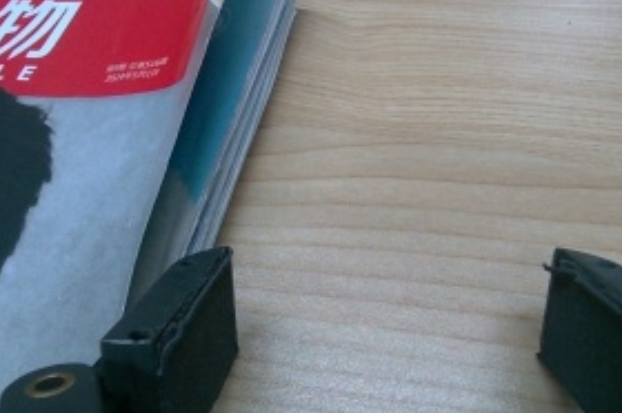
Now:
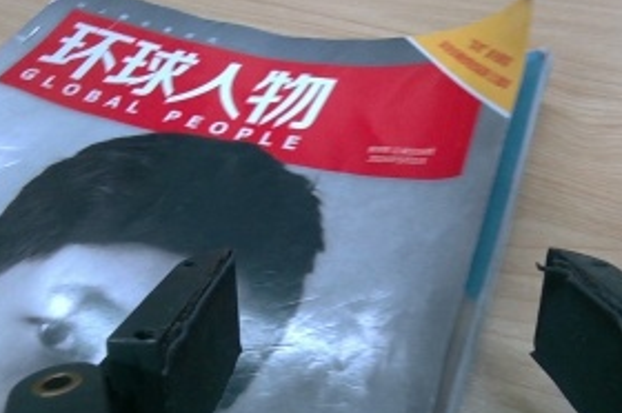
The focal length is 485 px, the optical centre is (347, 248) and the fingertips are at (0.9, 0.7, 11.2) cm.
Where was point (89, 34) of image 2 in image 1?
out of view
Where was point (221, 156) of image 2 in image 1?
out of view
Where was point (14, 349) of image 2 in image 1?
out of view
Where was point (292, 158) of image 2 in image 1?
[25, 90]
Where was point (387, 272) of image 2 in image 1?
[111, 191]
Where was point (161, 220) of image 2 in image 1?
out of view
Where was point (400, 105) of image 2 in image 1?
[141, 18]
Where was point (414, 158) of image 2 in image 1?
[148, 71]
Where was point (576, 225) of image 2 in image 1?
[336, 125]
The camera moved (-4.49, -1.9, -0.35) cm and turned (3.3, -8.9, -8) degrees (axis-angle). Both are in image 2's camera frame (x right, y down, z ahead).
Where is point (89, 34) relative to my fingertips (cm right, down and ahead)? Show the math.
Match in image 1: out of view, so can't triangulate
Depth by eye: about 19.8 cm
Right of the camera: about -10.7 cm
Down from the camera: about -8.8 cm
Offset = (right, down, depth) - fingertips = (-10.7, -8.8, 19.8) - (0.9, 0.7, 11.2) = (-11.6, -9.5, 8.6) cm
Is that point where the fingertips would close? no
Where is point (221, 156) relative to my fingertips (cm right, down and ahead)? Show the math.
Match in image 1: out of view, so can't triangulate
Depth by eye: about 16.0 cm
Right of the camera = (x - centre x) * depth / focal length = (221 - 347) * 16.0 / 485 = -4.2 cm
Down from the camera = (y - centre y) * depth / focal length = (156 - 248) * 16.0 / 485 = -3.0 cm
Offset = (right, down, depth) - fingertips = (-4.2, -3.0, 16.0) - (0.9, 0.7, 11.2) = (-5.1, -3.7, 4.8) cm
Is that point where the fingertips would close? no
